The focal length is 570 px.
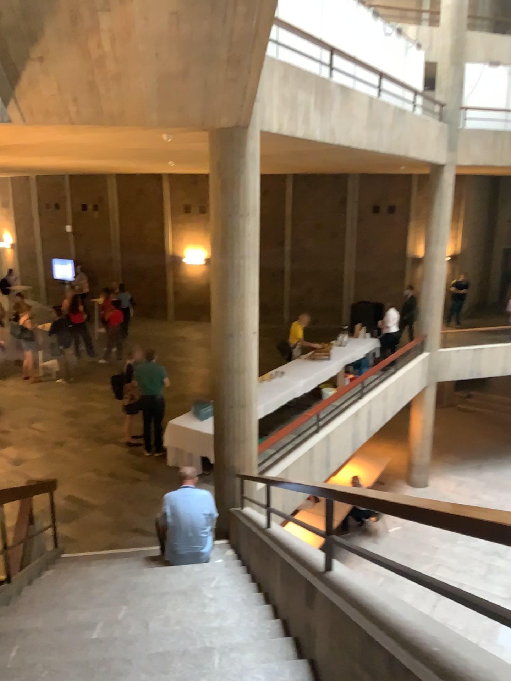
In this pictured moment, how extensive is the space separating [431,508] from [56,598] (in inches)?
141

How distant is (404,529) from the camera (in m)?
2.36

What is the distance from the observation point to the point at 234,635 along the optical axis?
319 centimetres

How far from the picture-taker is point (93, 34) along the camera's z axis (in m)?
4.32

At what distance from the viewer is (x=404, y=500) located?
1733mm

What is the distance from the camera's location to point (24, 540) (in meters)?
4.80

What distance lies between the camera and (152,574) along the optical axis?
4750 millimetres

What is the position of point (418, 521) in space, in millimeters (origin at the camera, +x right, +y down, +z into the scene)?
(459, 529, 1603)

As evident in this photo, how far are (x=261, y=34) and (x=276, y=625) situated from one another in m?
4.23

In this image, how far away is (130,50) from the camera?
4.47m

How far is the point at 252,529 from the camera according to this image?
448 centimetres

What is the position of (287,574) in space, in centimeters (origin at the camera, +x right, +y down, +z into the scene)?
(19, 139, 328)

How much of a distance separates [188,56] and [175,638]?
13.6 feet

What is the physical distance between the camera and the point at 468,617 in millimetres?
1775

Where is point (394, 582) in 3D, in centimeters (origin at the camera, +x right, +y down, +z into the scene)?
(56, 101, 231)
